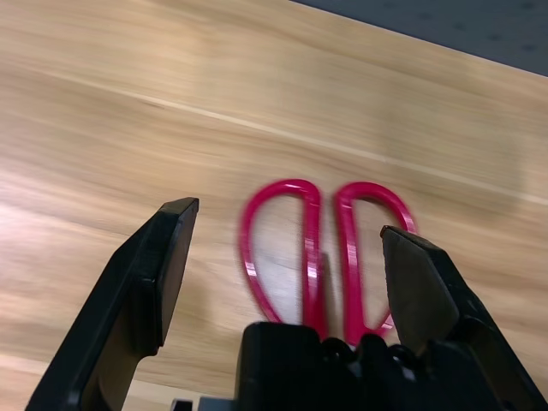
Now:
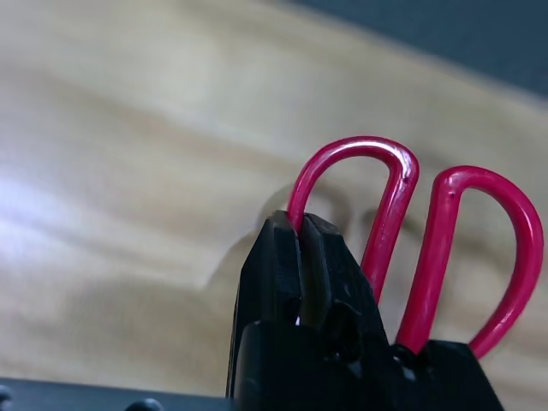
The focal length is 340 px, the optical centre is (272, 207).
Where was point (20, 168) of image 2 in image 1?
[30, 158]
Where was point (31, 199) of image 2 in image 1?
[44, 186]
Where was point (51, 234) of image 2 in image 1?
[67, 214]
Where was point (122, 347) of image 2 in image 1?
hidden
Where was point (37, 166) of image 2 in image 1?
[44, 155]
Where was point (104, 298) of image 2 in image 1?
hidden
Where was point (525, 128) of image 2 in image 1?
[498, 72]
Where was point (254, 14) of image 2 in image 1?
out of view
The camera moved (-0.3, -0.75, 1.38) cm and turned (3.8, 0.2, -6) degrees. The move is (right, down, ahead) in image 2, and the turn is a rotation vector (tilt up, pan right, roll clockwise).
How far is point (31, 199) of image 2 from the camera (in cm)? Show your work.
Same point in image 1: (44, 186)
Lens distortion: small
Without the rotation = (44, 186) rotated by (-3.8, -0.2, 6) degrees = (46, 185)
Disparity in x = 46 - 31 = 15 px
Pixels from centre = 46 - 272 = -226 px
Depth = (focal length * move right - pixels from centre * move ahead) / disparity = (340 * (-0.3) - (-226) * 1.38) / 15 = (-102 - (-311.88)) / 15 = 209.88 / 15 = 14.0 cm
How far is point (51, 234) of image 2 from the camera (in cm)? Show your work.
Same point in image 1: (67, 214)
Lens distortion: small
Without the rotation = (67, 214) rotated by (-3.8, -0.2, 6) degrees = (64, 215)
Disparity in y = 215 - 234 = -19 px
Pixels from centre = 215 - 207 = 8 px
Depth = (focal length * move down - pixels from centre * move ahead) / disparity = (340 * (-0.75) - 8 * 1.38) / (-19) = (-255 - 11.04) / (-19) = -266.04 / (-19) = 14.0 cm
